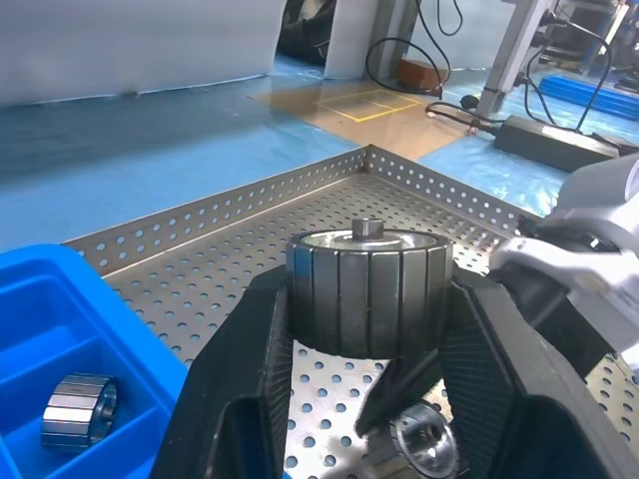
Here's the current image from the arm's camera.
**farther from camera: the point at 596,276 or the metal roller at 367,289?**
the point at 596,276

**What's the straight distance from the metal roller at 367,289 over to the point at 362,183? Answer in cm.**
46 cm

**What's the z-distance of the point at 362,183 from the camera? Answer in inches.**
21 in

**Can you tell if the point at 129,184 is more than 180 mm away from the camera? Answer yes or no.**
yes

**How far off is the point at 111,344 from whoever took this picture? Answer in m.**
0.20 m

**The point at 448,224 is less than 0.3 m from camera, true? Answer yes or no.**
no

